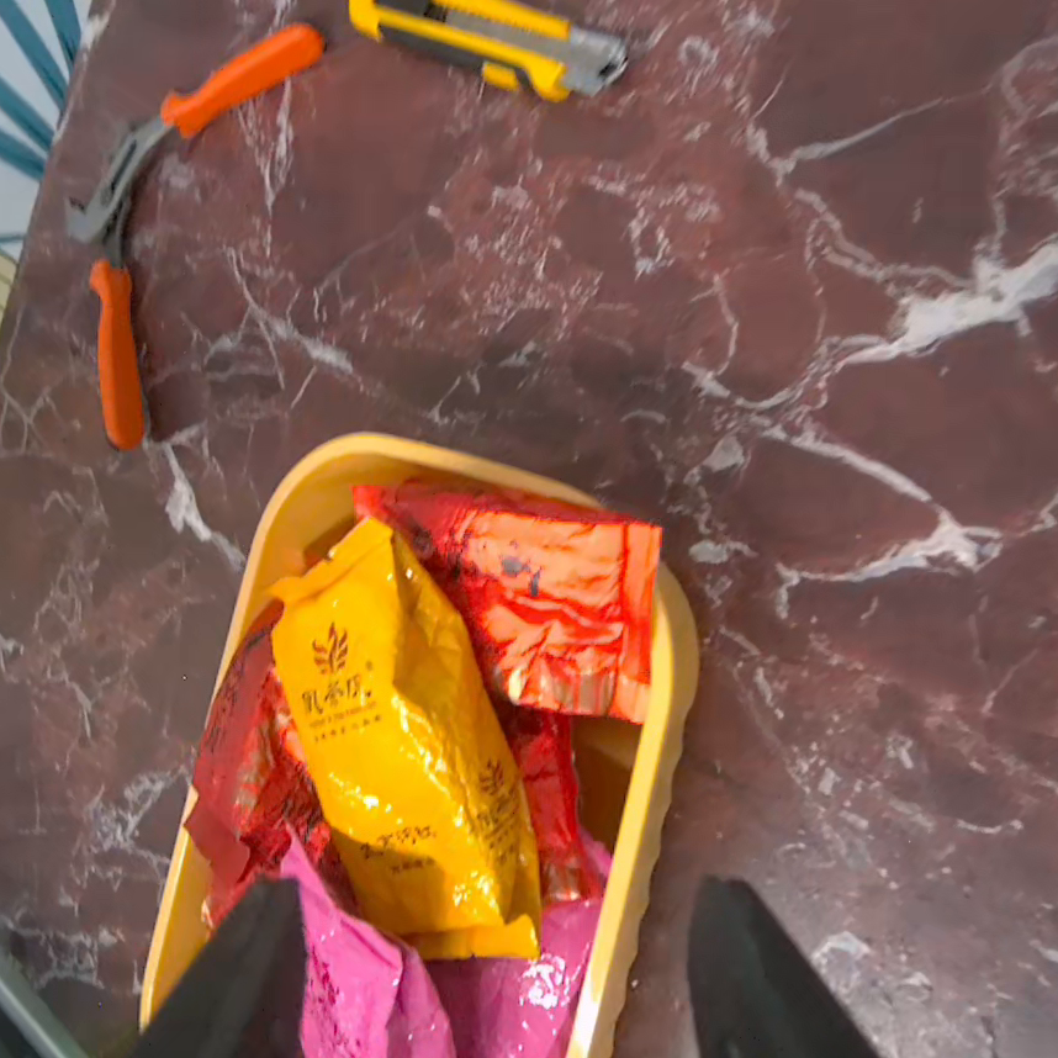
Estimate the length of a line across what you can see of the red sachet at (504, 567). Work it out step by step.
True span ≈ 5.1 cm
Edge pixels: (489, 683), (514, 496)
Apparent span = √((514 − 489)² + (683 − 496)²) = 189 px
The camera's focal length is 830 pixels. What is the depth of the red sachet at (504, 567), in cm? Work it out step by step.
Depth = focal length × true span ÷ apparent span = 830 × 5.1 ÷ 189 = 22.4 cm
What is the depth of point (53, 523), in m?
0.49
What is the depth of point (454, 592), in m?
0.25
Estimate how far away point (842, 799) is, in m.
0.26
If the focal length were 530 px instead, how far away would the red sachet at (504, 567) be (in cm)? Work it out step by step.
Depth = focal length × true span ÷ apparent span = 530 × 5.1 ÷ 189 = 14.3 cm
